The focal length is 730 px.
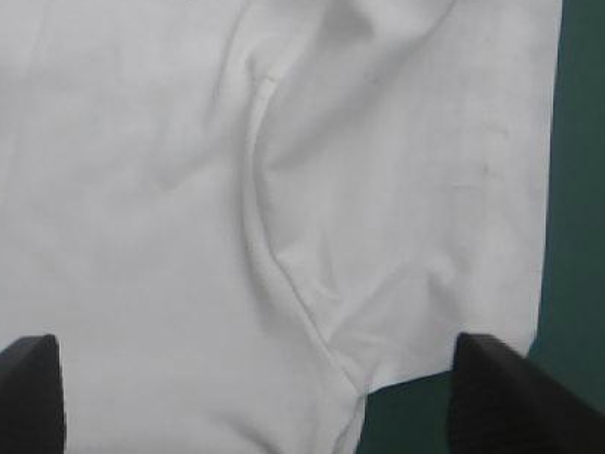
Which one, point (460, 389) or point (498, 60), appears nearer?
point (460, 389)

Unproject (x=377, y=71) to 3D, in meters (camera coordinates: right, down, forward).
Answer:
(0.026, -0.054, 0.256)

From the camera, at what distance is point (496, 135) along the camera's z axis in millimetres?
279

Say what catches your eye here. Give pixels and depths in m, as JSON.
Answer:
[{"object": "short sleeve", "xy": [423, 169], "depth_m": 0.281}]

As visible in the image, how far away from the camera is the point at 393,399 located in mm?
280

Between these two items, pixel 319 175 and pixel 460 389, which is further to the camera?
pixel 319 175

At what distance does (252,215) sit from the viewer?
28.5 centimetres

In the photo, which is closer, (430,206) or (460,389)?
(460,389)

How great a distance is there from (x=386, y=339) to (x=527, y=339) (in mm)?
50

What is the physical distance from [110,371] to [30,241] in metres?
0.062

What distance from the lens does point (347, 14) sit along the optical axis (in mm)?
254

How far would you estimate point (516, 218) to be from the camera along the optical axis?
0.278 m

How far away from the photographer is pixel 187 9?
287 mm

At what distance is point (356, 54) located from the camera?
255 millimetres

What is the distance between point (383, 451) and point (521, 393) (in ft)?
0.626

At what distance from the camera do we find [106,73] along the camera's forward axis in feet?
0.952

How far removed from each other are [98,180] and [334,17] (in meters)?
0.113

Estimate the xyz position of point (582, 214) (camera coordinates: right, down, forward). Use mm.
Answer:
(101, -5, 276)
